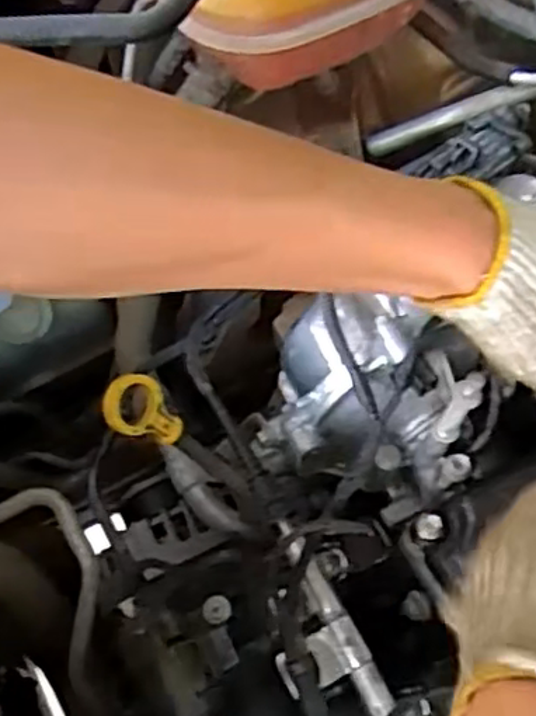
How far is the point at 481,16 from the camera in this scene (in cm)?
52.8

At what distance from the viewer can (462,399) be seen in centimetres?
35.2

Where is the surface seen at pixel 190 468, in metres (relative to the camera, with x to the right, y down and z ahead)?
(-0.046, 0.066, 0.501)

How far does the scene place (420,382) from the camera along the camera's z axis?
382 millimetres

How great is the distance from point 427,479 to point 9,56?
29.4cm

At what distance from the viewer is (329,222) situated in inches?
10.76

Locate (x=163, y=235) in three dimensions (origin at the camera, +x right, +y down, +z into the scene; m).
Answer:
(-0.033, -0.040, 0.261)

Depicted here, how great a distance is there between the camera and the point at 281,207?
265 millimetres

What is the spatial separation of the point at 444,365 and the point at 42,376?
334mm

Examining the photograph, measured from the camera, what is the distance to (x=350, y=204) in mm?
273

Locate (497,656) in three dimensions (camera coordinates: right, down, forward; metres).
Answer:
(0.068, 0.088, 0.240)

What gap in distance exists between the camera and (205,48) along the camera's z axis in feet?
1.500

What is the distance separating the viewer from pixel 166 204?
0.832 ft

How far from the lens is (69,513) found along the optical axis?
51.9cm
